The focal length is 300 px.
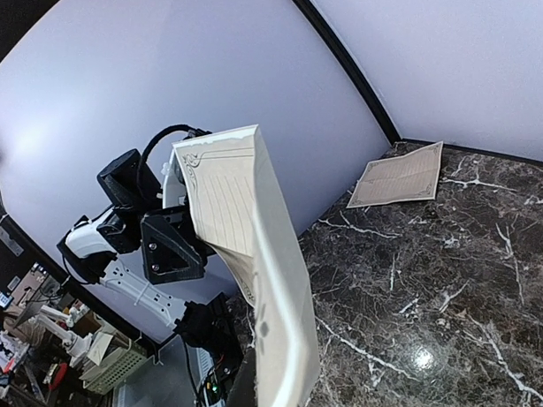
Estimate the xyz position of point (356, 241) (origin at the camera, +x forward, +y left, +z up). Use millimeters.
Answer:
(670, -195, -86)

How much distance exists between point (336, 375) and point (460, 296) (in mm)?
239

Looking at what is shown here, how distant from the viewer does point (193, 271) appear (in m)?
0.24

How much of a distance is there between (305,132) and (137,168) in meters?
0.57

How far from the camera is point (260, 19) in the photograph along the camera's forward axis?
2.334 ft

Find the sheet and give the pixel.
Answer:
[260,284]

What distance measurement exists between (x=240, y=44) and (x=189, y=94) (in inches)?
7.42

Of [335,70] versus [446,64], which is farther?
[335,70]

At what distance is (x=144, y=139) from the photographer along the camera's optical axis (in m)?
0.69

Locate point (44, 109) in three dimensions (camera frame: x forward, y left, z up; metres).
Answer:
(0.589, 0.568, 0.238)

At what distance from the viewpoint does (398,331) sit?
433mm

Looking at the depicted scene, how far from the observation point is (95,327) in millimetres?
1144

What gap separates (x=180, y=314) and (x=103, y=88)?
0.57 meters

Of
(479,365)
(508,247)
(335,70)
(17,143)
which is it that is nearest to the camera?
(479,365)

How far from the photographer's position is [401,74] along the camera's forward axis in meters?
0.68

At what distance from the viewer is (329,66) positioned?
0.80 meters

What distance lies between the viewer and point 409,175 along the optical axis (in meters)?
0.70

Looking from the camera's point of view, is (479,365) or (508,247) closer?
(479,365)
